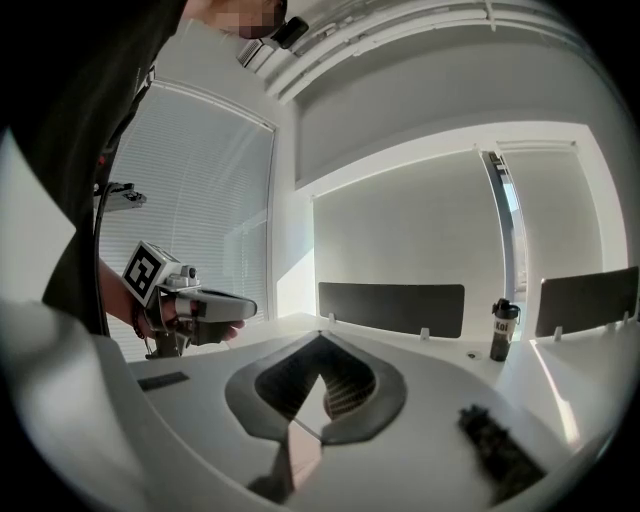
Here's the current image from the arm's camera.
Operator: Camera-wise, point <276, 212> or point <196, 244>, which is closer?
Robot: point <196, 244>
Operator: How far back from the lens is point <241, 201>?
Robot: 87.3 cm
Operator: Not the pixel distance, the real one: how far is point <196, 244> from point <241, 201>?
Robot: 38.3 cm
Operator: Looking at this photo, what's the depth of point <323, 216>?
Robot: 118.1 cm
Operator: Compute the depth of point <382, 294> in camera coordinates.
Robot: 70.9 cm
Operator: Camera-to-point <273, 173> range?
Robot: 101.5 cm
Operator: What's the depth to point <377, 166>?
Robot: 83.8 cm
